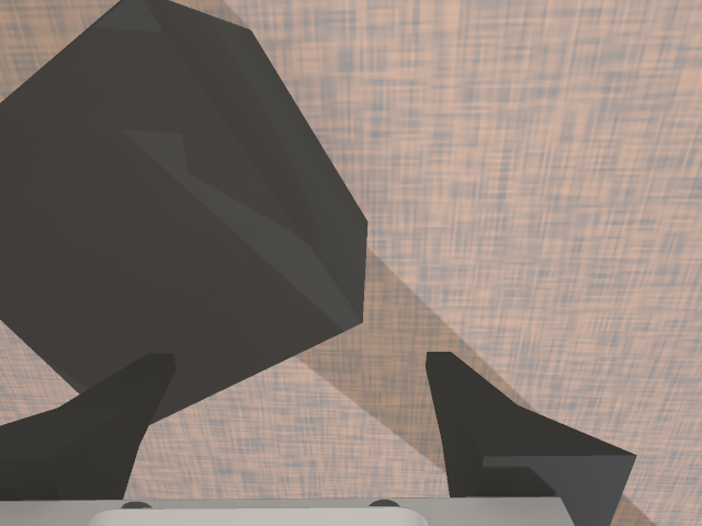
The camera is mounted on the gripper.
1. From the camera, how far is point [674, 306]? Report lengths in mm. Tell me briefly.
About 204 mm.
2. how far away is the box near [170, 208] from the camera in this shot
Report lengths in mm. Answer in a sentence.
It's about 103 mm away.
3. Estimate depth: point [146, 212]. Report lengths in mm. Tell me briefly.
About 103 mm from the camera.
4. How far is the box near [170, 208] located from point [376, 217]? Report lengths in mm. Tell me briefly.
107 mm
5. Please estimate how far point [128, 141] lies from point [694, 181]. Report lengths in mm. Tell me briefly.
About 216 mm, straight-line.
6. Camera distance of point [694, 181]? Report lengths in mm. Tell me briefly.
179 mm, roughly.
